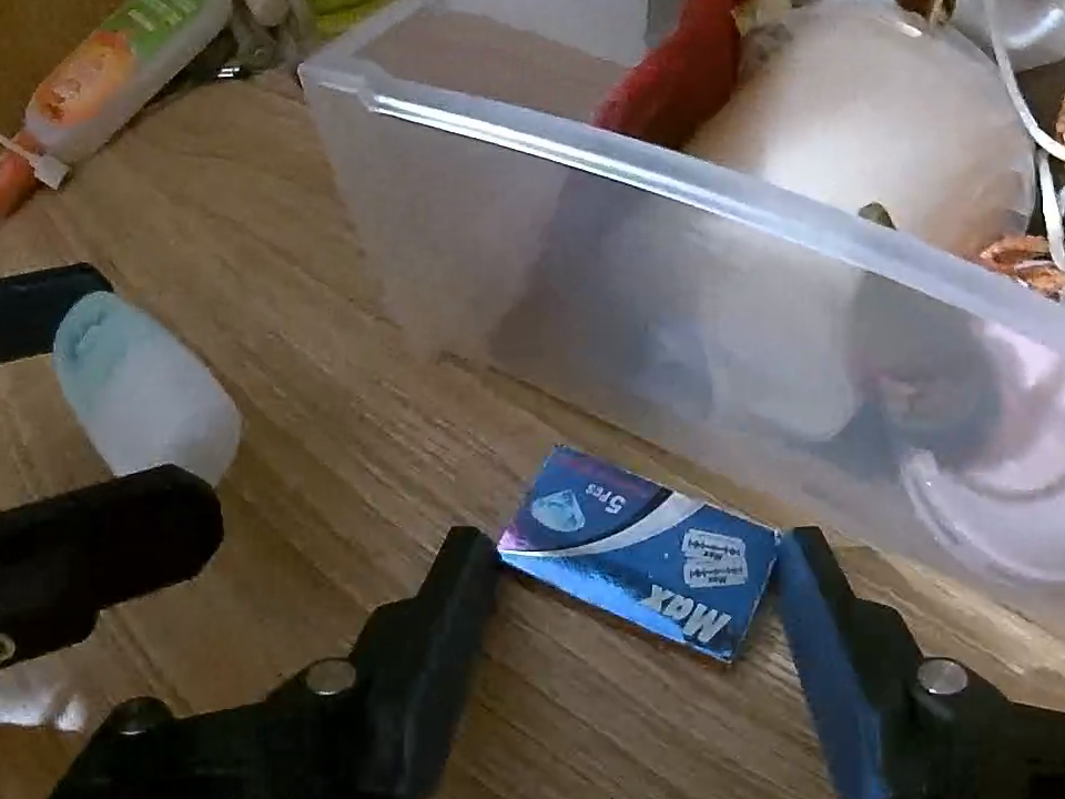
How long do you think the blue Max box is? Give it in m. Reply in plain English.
0.046 m, roughly.
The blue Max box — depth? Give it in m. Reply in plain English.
I'd say 0.117 m.
